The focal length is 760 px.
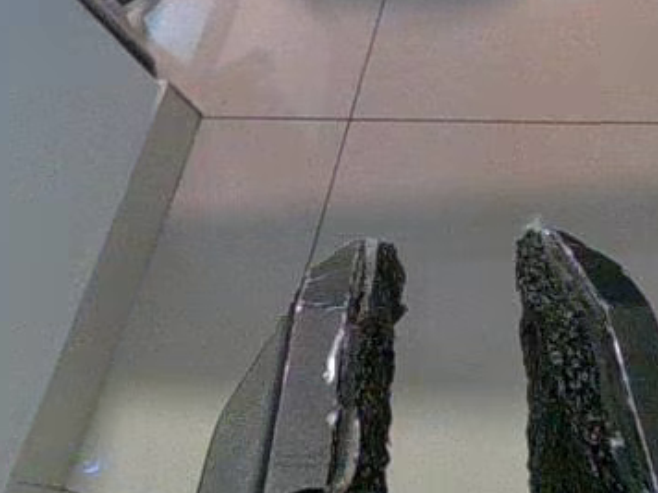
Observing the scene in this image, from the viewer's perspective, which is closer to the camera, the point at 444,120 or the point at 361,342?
the point at 361,342

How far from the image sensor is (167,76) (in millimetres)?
1243

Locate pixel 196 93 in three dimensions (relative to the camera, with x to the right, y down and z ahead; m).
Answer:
(-0.213, -0.249, 1.204)

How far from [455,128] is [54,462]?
67.9 centimetres

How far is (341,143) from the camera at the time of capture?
1.06 meters

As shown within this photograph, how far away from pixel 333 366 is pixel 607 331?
2.9 centimetres

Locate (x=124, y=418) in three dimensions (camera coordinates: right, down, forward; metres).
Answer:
(-0.267, 0.222, 1.022)

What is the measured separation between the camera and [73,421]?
1.03 m

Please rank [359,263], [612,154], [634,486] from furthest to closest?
[612,154] → [359,263] → [634,486]

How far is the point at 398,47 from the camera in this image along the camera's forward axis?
1.08 metres

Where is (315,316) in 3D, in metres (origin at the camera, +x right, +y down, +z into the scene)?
(-0.002, 0.008, 0.085)

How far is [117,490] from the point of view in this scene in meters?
0.99

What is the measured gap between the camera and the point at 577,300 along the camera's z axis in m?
0.08

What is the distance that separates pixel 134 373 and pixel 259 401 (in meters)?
1.01

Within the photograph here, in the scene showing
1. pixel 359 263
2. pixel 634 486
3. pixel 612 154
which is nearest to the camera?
pixel 634 486

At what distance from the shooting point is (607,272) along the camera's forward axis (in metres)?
0.09

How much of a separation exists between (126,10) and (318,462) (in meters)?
1.40

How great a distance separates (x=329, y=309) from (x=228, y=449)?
0.02m

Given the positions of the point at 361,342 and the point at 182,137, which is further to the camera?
the point at 182,137

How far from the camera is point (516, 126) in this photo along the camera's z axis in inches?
37.60

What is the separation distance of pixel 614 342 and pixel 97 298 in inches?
40.66

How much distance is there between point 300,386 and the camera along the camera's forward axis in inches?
3.04
